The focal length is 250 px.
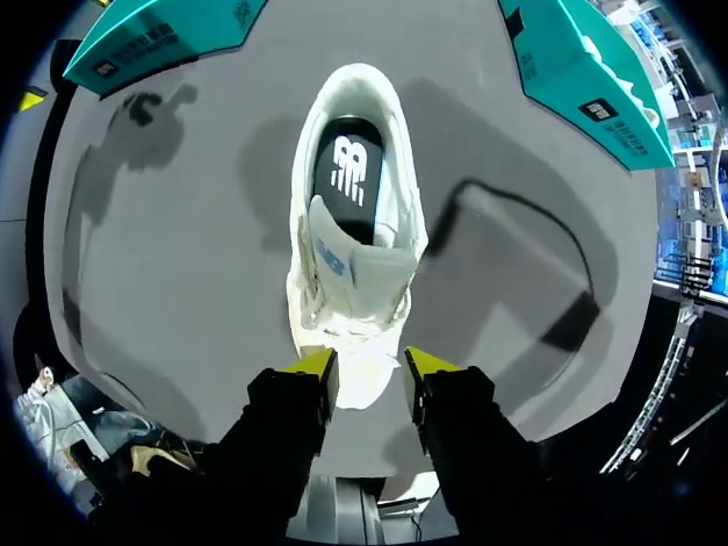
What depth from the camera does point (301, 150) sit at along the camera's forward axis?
147mm

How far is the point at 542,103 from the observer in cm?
22.3

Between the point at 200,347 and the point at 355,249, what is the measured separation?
25.7cm

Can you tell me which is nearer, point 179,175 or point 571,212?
point 179,175

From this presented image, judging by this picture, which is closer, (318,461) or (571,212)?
(571,212)

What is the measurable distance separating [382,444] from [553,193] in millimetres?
423

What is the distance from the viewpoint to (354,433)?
0.923 ft

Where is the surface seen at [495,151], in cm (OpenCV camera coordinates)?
(15.7, -14.4, 23.8)

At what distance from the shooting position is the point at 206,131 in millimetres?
210

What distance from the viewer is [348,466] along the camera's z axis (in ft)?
0.959

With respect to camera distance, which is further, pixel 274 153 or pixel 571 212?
pixel 571 212

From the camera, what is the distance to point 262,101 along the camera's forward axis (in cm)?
21.1

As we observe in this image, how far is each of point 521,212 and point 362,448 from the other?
0.383 metres

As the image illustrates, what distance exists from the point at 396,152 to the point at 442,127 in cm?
12.9

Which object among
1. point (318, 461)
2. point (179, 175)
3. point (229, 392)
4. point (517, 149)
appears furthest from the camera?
point (318, 461)

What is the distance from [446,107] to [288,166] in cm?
19.1

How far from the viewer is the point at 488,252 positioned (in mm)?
257

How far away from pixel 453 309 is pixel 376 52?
0.323 meters

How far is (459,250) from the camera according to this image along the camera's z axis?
25.4 cm

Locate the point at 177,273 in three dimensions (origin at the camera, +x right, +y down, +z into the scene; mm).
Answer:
(-225, 4, 234)

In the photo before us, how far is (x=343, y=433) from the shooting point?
0.280 meters

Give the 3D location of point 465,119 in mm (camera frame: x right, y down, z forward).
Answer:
(118, -179, 230)

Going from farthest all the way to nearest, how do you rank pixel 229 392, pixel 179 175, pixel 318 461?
1. pixel 318 461
2. pixel 229 392
3. pixel 179 175
